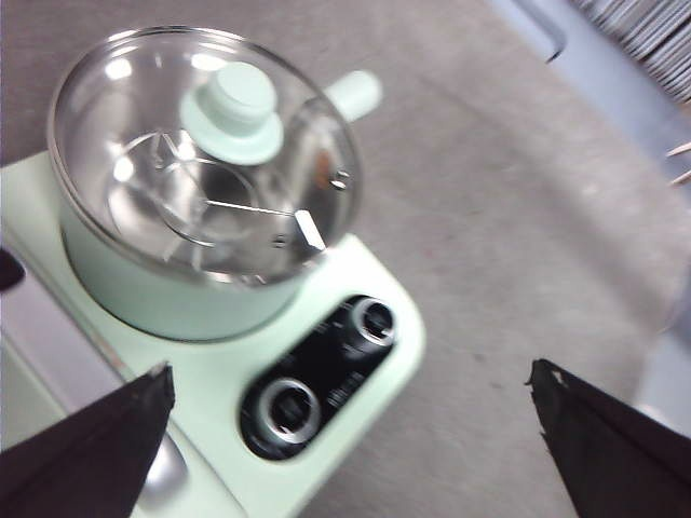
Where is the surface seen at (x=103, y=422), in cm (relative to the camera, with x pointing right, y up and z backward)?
(-4.8, -3.1, -9.4)

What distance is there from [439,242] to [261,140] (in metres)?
0.286

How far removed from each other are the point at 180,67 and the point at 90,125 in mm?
62

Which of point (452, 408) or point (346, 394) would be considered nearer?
point (346, 394)

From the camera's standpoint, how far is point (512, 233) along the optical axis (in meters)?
0.543

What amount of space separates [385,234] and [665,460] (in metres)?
0.394

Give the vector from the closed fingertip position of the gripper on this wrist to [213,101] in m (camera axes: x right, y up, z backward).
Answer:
(-0.065, 0.101, -0.100)

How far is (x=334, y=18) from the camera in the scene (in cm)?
58.2

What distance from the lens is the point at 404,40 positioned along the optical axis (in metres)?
0.623

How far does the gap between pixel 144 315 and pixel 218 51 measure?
0.155 metres

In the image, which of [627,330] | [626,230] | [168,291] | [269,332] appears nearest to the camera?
[168,291]

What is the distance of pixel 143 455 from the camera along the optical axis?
108 millimetres

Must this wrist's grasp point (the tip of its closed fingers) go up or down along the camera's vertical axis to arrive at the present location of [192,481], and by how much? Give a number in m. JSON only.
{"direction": "down", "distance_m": 0.076}

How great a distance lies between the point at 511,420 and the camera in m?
0.430

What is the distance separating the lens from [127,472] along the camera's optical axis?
0.102m

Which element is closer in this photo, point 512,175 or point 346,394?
point 346,394

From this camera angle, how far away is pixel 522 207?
57.0 cm

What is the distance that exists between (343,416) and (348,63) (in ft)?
1.325

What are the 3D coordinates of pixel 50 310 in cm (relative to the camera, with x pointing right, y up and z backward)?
(-12.7, -2.1, -20.7)

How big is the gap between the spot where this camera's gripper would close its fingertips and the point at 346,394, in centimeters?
20.2

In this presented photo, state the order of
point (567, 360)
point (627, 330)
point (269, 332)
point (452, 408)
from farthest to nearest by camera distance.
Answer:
point (627, 330) → point (567, 360) → point (452, 408) → point (269, 332)

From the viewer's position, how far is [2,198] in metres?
0.278

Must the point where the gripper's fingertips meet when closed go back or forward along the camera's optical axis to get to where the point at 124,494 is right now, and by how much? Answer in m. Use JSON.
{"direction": "back", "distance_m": 0.022}

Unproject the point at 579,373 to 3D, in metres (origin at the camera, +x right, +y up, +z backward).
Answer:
(0.223, -0.113, -0.487)

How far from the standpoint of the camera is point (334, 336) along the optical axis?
330mm

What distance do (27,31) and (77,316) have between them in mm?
319

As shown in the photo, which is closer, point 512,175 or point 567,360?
point 567,360
